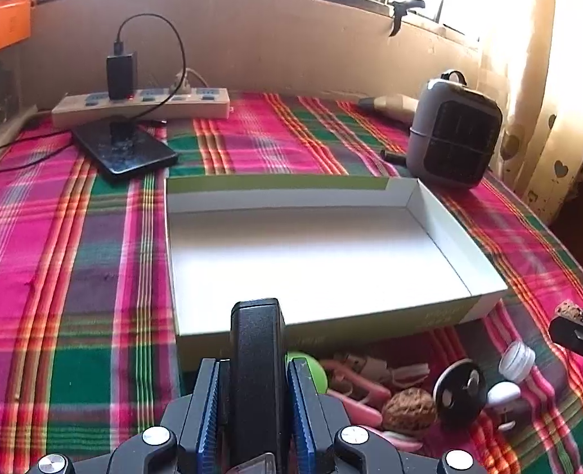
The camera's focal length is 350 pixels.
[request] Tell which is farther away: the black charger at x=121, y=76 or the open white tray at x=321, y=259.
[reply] The black charger.
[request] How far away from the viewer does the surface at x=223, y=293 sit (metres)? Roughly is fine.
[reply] It's 0.22 metres away.
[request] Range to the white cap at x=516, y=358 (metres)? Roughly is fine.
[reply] 0.20 metres or so.
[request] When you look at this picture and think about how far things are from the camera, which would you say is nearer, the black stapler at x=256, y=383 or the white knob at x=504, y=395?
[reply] The black stapler, by the look of it.
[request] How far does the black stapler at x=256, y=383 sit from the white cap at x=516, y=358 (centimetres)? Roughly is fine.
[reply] It comes to 20 centimetres.
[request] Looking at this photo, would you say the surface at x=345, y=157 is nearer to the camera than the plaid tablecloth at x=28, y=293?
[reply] No.
